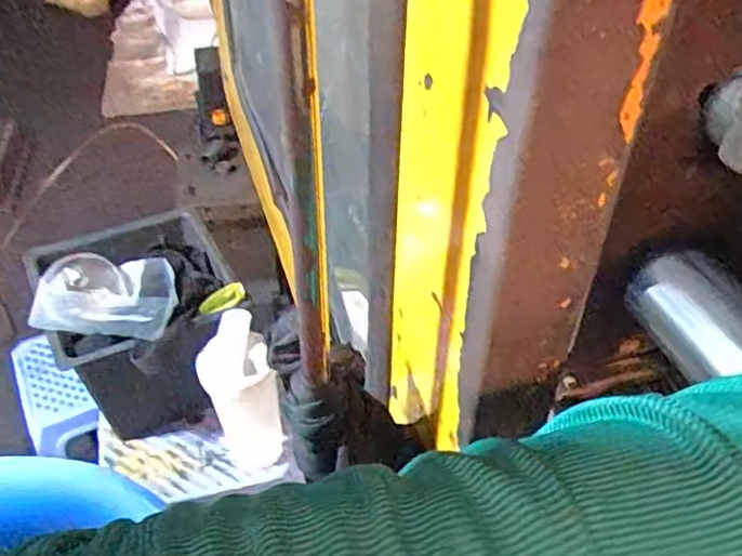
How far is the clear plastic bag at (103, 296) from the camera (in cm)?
85.0
